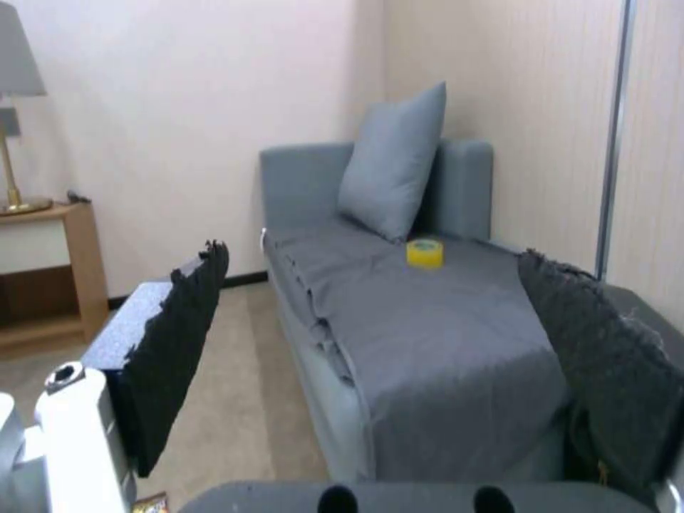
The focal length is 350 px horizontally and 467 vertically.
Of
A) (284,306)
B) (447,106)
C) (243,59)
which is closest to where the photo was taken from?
(284,306)

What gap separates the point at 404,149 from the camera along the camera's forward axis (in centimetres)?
137.2

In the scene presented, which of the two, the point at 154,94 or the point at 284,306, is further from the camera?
the point at 154,94

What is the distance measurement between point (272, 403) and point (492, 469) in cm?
69.9

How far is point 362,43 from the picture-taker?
1992mm

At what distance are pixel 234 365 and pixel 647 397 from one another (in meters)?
1.366

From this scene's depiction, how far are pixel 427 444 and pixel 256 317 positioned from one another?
47.00 inches

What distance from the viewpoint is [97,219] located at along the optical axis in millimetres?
1717

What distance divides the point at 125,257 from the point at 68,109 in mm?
571

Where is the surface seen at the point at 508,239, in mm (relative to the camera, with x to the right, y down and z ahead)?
(608, -49, 1269)

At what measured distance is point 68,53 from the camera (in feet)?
5.183

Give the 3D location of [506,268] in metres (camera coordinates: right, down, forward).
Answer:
(0.499, 0.024, 1.056)

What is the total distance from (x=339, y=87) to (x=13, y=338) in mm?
1751

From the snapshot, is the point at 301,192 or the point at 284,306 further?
the point at 301,192

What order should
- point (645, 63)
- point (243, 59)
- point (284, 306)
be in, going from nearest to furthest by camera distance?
1. point (645, 63)
2. point (284, 306)
3. point (243, 59)

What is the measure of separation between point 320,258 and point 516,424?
28.08 inches

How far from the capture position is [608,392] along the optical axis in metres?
0.078

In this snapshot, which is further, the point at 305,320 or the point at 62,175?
the point at 62,175

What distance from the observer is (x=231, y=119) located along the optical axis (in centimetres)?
184.3

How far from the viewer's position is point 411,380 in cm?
61.0

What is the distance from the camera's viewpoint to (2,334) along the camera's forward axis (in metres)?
1.444

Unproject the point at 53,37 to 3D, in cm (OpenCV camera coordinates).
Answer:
(-130.0, -74.2, 155.3)

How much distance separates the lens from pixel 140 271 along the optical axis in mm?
1812
